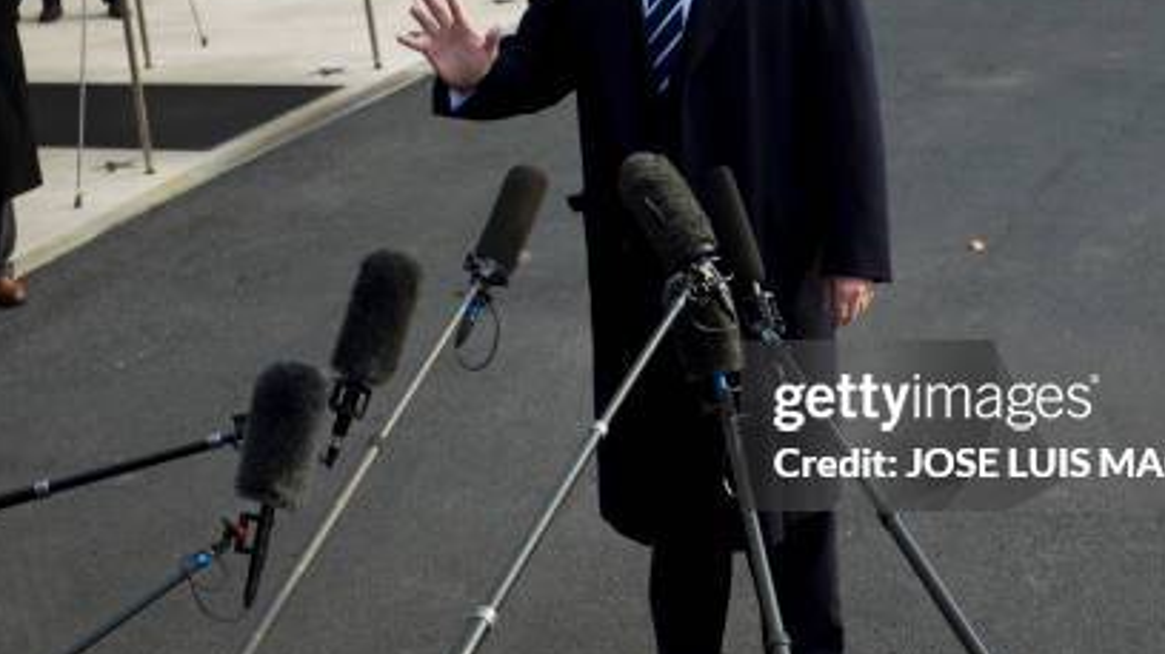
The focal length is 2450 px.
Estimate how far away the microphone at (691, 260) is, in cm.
419.5
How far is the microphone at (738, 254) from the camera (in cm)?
446.1
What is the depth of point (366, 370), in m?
4.410
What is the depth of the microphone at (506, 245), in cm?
487.9
